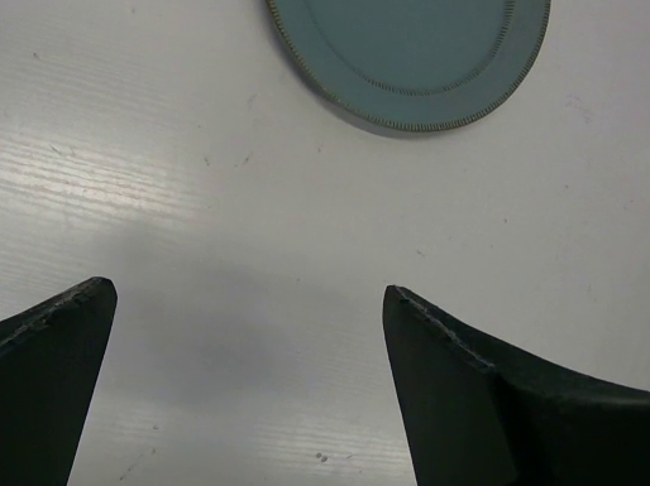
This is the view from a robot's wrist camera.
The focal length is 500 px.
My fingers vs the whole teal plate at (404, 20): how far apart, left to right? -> right by 10 cm
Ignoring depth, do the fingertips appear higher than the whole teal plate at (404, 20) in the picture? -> no
